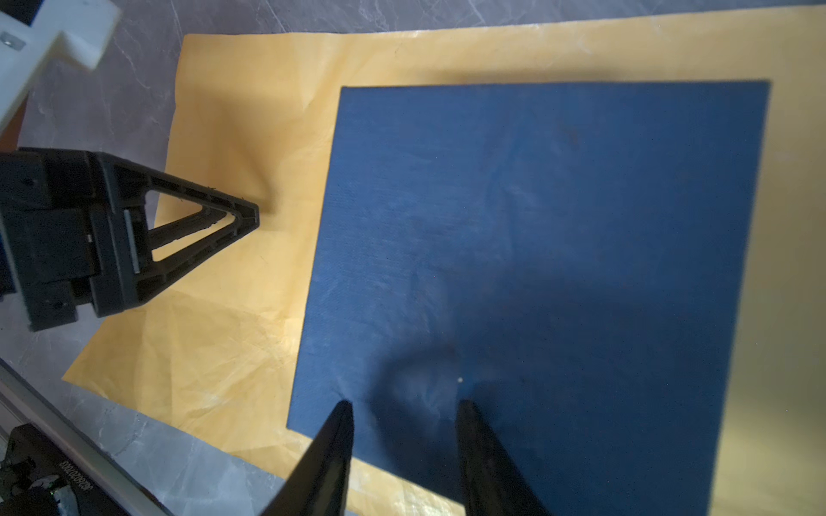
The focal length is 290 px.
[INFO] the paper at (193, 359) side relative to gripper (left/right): left
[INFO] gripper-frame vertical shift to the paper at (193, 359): down by 70 mm
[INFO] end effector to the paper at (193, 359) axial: 91 mm
